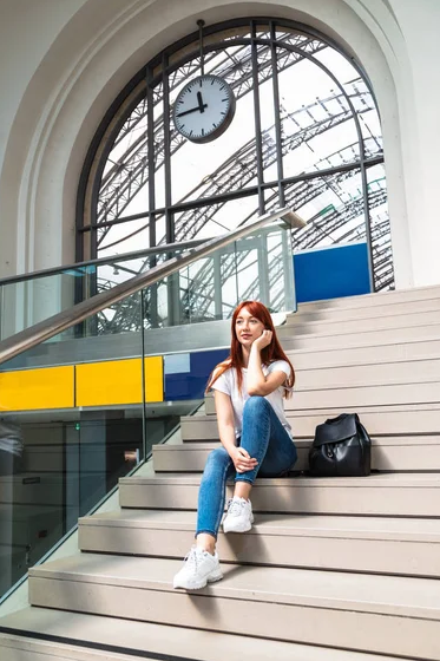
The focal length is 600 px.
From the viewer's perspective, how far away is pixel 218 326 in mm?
4504

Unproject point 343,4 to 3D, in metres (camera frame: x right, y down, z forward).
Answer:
(1.52, -4.01, 7.33)

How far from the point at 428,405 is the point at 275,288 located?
2.44 m

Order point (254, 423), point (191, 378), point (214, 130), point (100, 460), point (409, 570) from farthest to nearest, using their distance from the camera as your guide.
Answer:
point (214, 130) > point (191, 378) > point (100, 460) > point (254, 423) > point (409, 570)

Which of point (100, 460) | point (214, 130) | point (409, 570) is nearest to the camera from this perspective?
point (409, 570)

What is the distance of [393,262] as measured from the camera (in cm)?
668

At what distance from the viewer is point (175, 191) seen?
28.1 feet

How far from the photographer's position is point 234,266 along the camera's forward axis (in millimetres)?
4687

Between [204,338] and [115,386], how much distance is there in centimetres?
78

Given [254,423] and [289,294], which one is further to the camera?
[289,294]

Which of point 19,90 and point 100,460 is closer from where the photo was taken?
point 100,460

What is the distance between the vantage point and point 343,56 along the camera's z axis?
7.69 m

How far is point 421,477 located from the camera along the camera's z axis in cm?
219

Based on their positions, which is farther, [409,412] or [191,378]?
[191,378]

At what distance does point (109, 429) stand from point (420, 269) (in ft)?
12.9

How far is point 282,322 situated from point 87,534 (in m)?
2.73

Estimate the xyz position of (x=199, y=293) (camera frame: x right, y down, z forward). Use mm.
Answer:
(-152, -282, 4525)

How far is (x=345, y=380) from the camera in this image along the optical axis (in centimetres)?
324

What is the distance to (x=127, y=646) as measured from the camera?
1784 mm

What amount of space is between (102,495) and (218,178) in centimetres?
611

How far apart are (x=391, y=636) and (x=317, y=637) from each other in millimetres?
214

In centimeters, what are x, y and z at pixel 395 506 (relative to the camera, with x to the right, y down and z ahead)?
(64, 64, 217)

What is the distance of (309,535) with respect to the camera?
203cm
